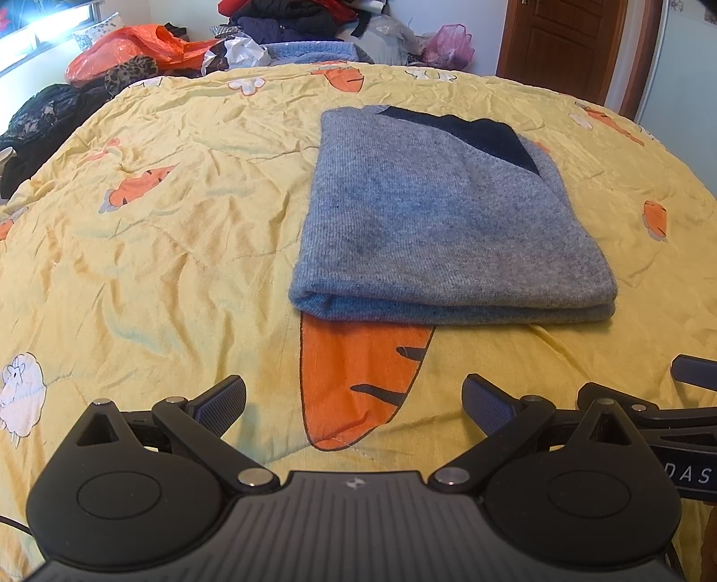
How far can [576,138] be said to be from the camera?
0.39 metres

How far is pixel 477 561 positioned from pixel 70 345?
242 millimetres

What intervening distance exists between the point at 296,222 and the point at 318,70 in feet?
1.44

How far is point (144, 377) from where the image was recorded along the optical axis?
0.16 metres

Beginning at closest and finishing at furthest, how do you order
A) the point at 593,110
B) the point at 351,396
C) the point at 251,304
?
the point at 351,396, the point at 251,304, the point at 593,110

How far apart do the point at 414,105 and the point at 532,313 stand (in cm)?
36.2

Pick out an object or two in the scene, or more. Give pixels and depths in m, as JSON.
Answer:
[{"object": "yellow quilt", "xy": [157, 223], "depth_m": 0.232}, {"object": "grey sweater", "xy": [448, 215], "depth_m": 0.209}]

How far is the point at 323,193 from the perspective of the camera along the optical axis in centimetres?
20.3

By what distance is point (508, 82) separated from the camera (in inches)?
21.99

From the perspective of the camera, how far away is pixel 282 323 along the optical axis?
7.18 inches

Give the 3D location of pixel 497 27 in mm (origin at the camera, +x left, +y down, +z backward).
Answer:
(-949, -1796, -1514)

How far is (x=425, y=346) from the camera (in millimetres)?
177

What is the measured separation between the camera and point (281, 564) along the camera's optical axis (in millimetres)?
38

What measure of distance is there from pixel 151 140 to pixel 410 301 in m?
0.39

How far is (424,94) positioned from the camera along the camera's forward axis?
0.44 meters

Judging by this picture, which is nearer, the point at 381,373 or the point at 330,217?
the point at 381,373

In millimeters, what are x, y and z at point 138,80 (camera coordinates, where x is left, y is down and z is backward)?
(500, -504, -531)

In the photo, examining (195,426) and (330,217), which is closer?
(195,426)
